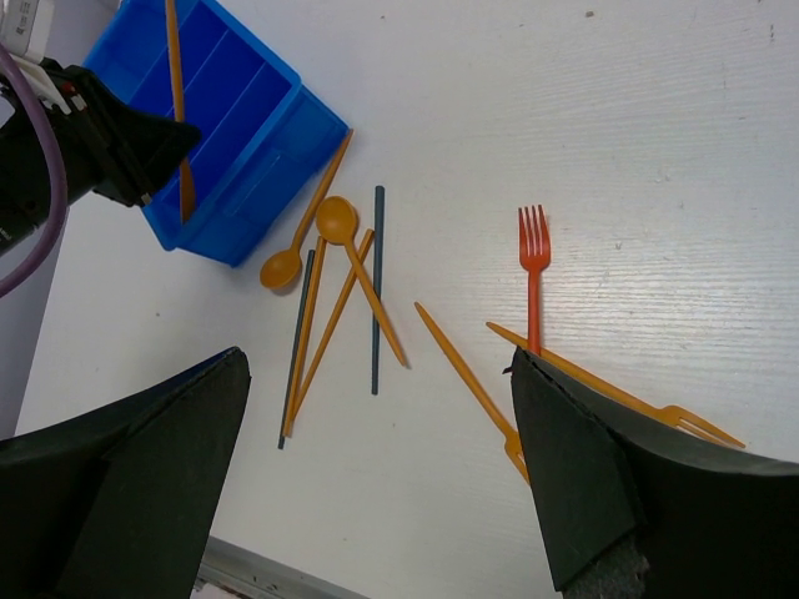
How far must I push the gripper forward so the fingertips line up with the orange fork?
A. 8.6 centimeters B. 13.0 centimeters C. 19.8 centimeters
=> C
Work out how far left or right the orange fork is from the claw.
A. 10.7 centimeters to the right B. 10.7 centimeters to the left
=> A
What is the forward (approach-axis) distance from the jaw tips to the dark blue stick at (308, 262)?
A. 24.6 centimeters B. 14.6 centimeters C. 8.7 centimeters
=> A
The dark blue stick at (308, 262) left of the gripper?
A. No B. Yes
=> B
